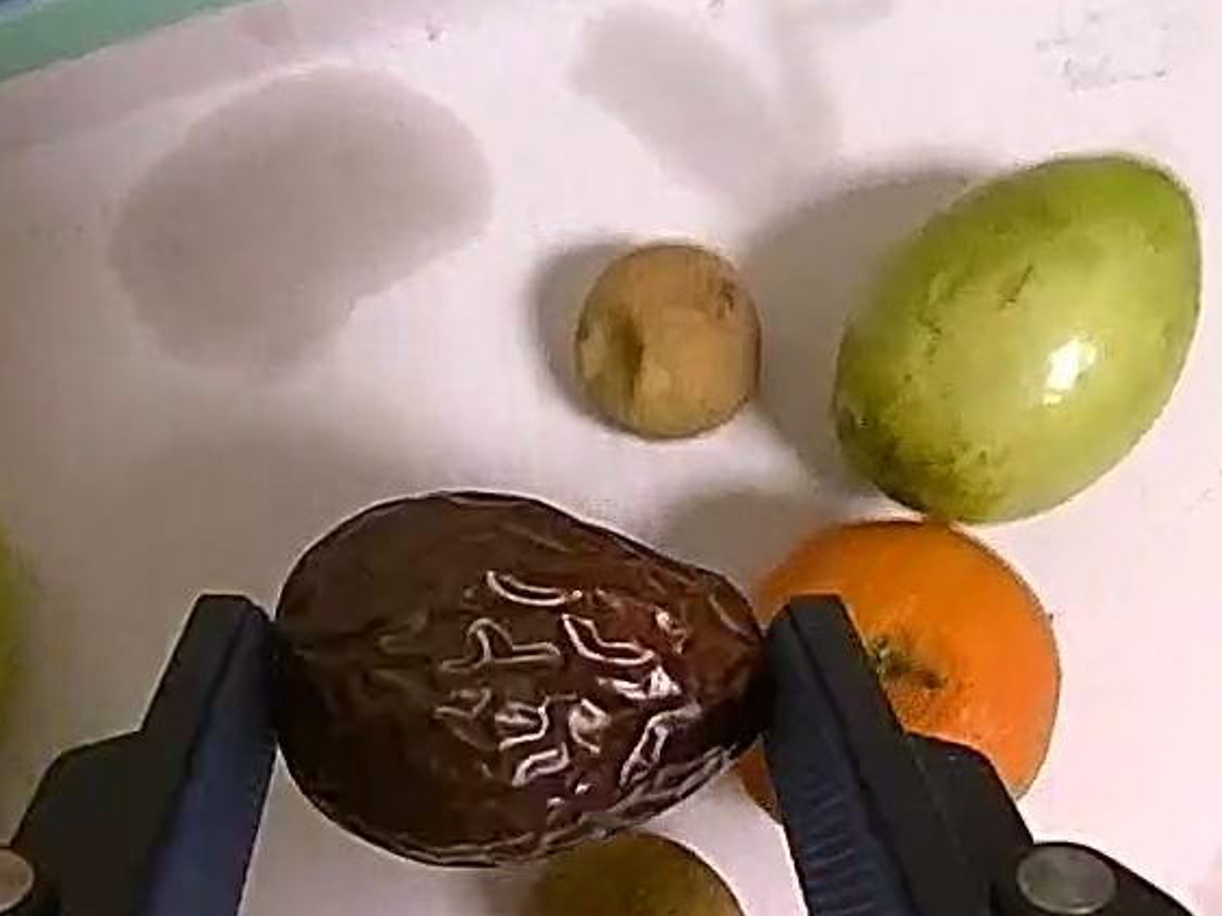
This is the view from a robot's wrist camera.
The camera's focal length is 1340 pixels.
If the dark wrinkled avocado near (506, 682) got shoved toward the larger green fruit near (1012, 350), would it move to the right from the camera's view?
Yes

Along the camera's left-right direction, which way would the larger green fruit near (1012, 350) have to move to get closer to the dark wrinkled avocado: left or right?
Left

